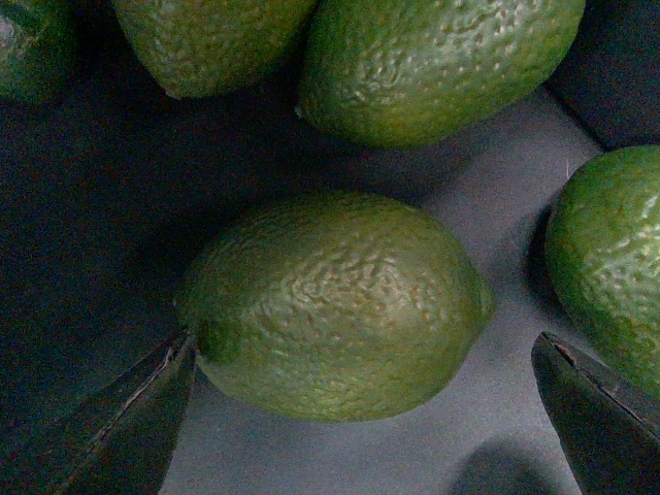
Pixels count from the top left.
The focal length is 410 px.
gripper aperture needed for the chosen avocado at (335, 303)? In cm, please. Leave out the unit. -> 5.9
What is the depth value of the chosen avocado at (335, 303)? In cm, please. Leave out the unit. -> 9.2
